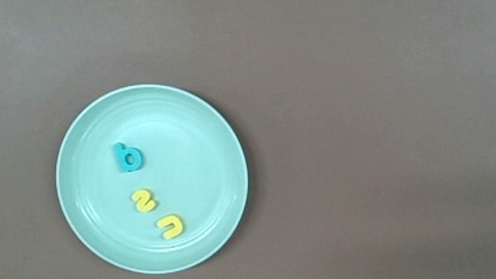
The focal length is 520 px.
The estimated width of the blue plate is 0.197 m.
